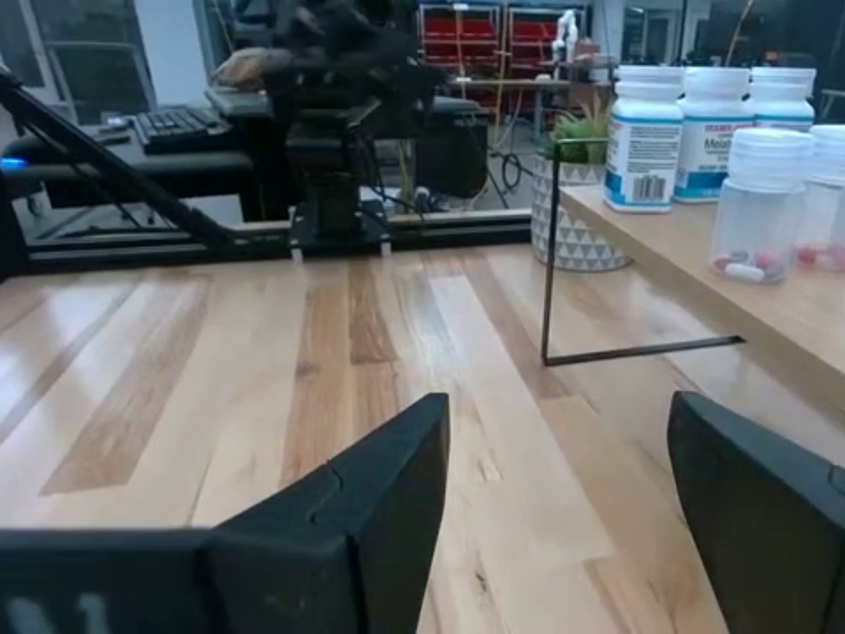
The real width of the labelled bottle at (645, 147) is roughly 1.6 inches.
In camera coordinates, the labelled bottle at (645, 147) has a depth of 13.4 inches.
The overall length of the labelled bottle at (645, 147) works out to 2.9 inches.
